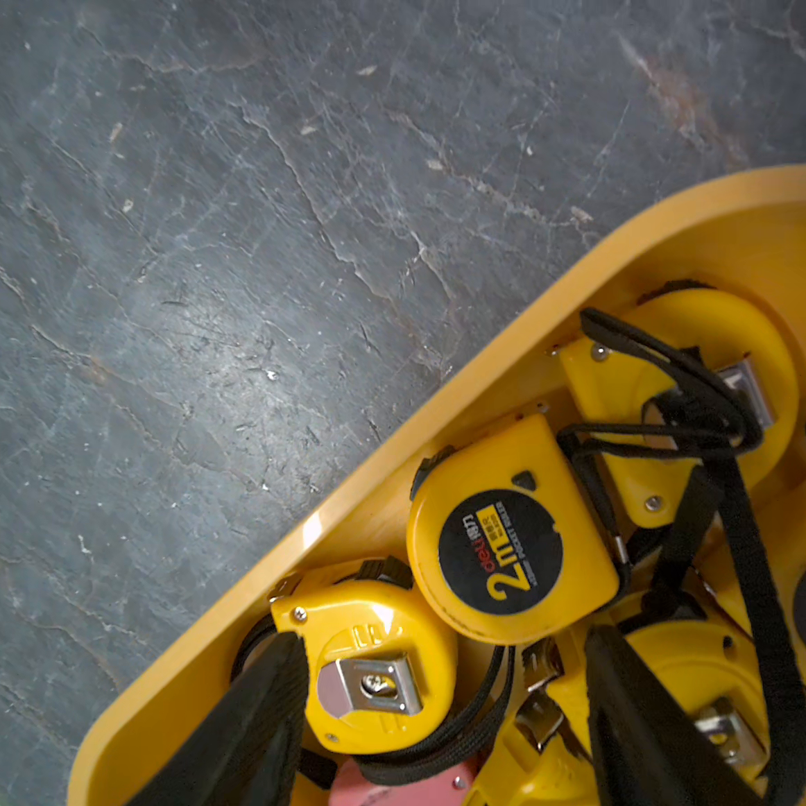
### Please report the distance between the fingertips and the clip-up tape measure located at 370,671.
0.061 m

